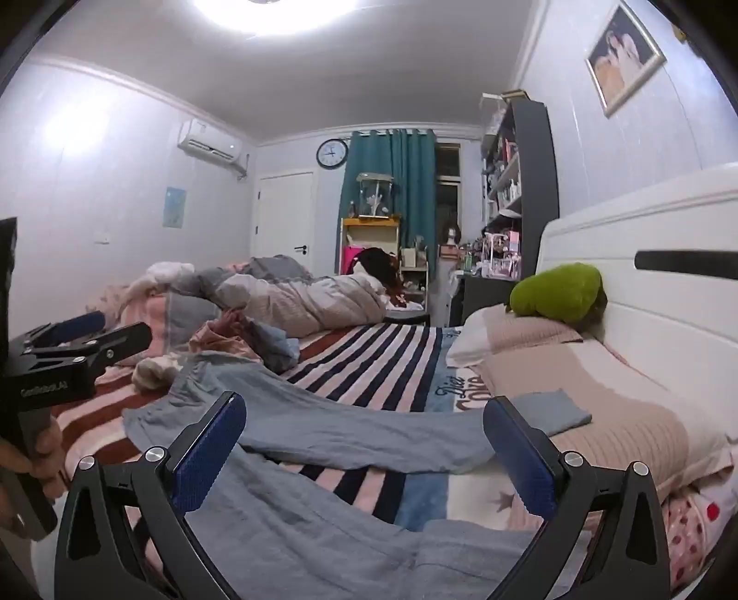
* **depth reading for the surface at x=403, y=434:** 1.6 ft
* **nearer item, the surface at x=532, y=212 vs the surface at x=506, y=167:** The surface at x=532, y=212
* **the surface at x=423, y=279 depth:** 9.8 ft
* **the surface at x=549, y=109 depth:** 3.7 ft
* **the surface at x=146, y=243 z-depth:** 6.6 ft
